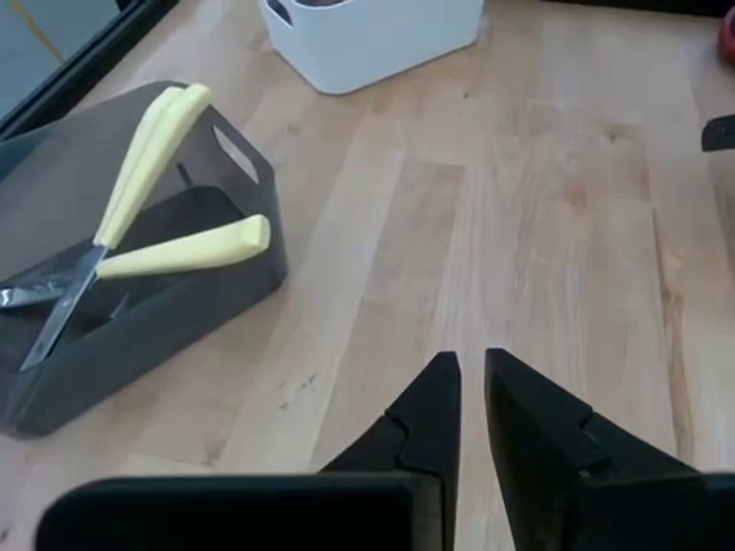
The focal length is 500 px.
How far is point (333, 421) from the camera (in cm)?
26.7
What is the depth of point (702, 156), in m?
0.392
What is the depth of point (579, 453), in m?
0.062
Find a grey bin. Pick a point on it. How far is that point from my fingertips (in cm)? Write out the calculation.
Where the fingertips would meet: at (466, 367), depth ≈ 11.0 cm
Grey bin: at (239, 283), depth ≈ 28.6 cm
Forward = object depth - fingertip depth = 28.6 - 11.0 = 17.6 cm
Right of the fingertips ≈ -11.5 cm
Down from the fingertips ≈ -1.7 cm
Straight-line distance = √(forward² + right² + down²) = √(17.6² + (-11.5)² + (-1.7)²) = 21.1 cm
